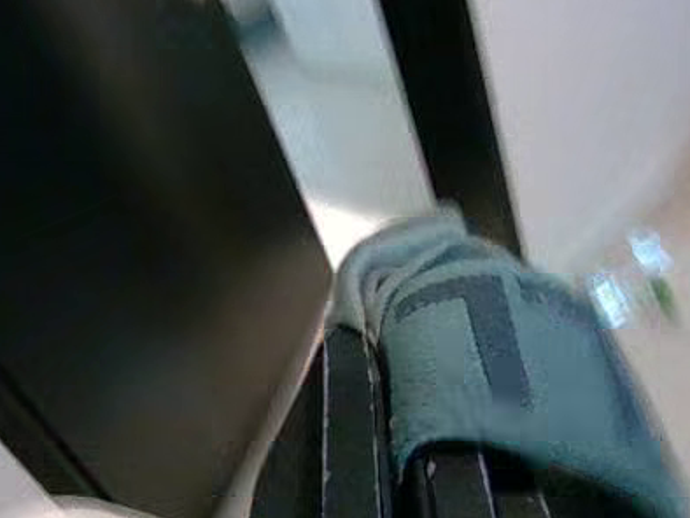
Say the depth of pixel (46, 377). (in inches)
33.1 in
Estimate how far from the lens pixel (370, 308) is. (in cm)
9.4 cm
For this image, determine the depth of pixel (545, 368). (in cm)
8.3 cm
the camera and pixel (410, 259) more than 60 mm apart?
yes
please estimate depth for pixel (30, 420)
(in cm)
82.3 cm
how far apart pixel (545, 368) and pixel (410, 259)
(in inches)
1.3 in
